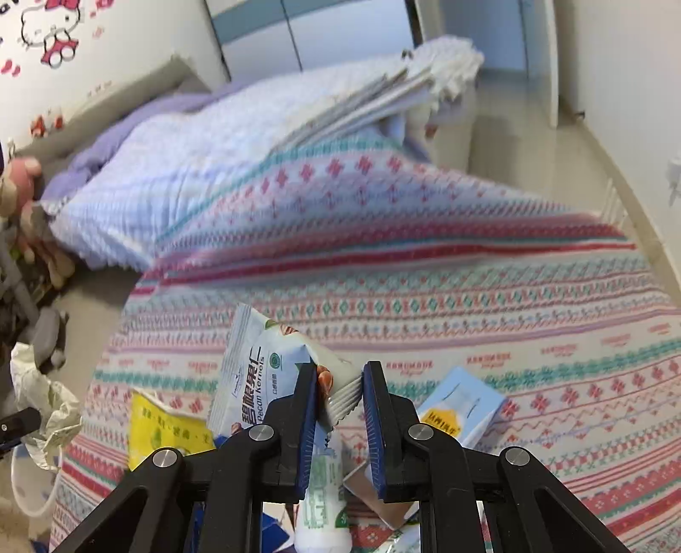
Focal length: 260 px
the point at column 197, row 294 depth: 34.4 centimetres
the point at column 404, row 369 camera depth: 25.8 centimetres
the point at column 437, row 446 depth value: 6.8 centimetres
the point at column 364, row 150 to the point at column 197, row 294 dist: 26.1 centimetres
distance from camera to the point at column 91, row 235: 61.3 centimetres
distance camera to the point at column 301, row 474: 6.5 centimetres
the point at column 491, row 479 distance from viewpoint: 5.8 centimetres
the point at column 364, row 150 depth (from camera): 26.0 centimetres
